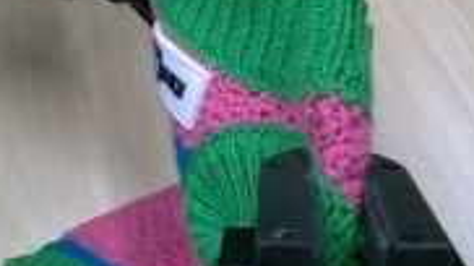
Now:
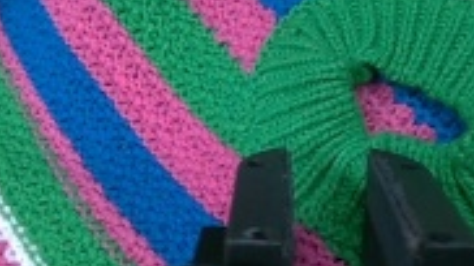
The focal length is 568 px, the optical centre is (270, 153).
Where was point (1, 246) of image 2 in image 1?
out of view
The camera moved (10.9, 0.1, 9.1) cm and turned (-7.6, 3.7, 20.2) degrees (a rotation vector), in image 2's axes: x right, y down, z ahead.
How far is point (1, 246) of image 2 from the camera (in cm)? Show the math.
In image 1: out of view, so can't triangulate
Estimated depth: about 10.8 cm
